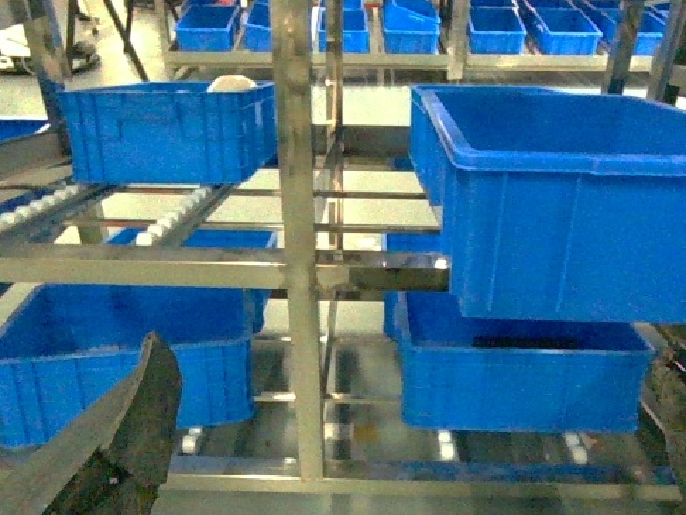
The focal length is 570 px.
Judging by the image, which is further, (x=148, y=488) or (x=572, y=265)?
(x=572, y=265)

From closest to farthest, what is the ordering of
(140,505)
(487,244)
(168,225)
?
(140,505) < (487,244) < (168,225)

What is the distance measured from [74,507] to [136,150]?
1.016m

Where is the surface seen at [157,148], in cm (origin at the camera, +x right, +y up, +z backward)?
(-32.5, 19.2, -100.9)

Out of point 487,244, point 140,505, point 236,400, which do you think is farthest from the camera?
point 236,400

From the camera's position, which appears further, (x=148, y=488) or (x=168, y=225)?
(x=168, y=225)

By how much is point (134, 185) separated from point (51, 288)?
28.5 cm

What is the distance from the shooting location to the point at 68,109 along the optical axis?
99.1 centimetres

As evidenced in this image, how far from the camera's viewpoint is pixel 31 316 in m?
1.119

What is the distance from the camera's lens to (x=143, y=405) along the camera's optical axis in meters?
0.089

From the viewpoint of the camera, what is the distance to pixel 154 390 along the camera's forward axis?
0.304ft

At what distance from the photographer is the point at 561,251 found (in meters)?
0.531

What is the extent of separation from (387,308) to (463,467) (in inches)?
19.54

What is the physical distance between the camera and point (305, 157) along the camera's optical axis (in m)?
0.638

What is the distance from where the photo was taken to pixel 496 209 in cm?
51.6

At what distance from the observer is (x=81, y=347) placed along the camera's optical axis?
125.8 cm

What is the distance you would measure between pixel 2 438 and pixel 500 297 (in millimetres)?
864

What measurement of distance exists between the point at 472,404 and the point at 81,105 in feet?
2.803

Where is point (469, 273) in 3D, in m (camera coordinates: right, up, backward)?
(0.123, -0.015, -0.549)

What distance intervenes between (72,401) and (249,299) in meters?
0.365

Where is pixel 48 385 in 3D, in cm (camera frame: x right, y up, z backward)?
(-47.6, -20.8, -95.0)

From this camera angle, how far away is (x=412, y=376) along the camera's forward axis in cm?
98.7
